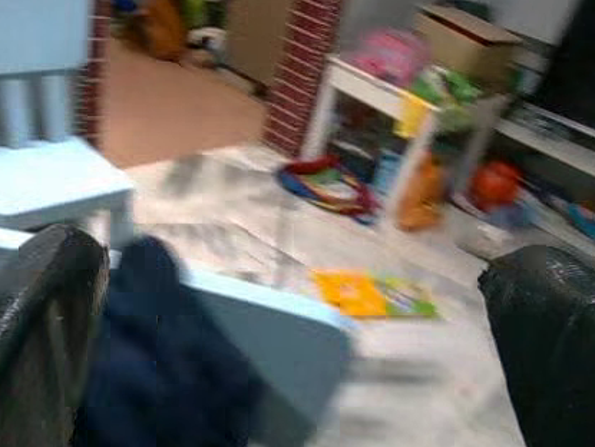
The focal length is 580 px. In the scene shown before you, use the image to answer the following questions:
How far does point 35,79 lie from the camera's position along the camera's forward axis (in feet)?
3.91

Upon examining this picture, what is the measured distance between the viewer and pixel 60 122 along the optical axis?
48.77 inches

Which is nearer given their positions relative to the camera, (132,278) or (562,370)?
(562,370)

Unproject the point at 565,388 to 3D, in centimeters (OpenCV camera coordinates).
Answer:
(3.5, 2.2, 7.9)

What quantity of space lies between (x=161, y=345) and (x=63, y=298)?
30.9cm

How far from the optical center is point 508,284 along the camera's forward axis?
0.10 m

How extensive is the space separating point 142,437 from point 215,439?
0.06 metres

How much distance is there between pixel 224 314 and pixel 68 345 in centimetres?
37.6

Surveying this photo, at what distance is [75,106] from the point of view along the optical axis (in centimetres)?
130.5

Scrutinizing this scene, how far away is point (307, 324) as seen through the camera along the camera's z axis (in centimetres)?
45.1

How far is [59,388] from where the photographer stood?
0.07 metres

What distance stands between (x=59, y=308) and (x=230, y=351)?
0.35 metres

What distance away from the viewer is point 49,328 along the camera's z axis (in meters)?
0.07

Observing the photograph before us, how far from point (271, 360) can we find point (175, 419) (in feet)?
0.41

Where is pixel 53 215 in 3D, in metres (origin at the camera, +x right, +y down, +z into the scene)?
(-0.464, -0.014, 1.064)

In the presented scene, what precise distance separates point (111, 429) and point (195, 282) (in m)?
0.14

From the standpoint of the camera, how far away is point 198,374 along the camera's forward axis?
0.38 m

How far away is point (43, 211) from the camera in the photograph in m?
1.05

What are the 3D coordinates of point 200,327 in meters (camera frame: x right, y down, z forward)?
(-0.070, 0.075, 0.406)
